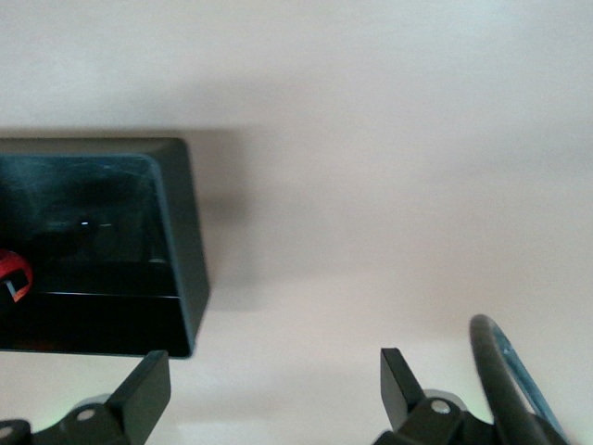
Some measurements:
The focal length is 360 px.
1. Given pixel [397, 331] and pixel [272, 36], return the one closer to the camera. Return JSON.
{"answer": "pixel [272, 36]"}
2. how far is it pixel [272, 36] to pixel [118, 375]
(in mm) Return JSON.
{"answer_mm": 541}
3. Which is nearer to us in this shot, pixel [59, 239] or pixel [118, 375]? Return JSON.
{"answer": "pixel [59, 239]"}
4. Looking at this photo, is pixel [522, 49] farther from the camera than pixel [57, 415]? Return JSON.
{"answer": false}
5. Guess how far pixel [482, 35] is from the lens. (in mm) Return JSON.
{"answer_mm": 335}
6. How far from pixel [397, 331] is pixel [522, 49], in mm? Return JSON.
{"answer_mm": 362}
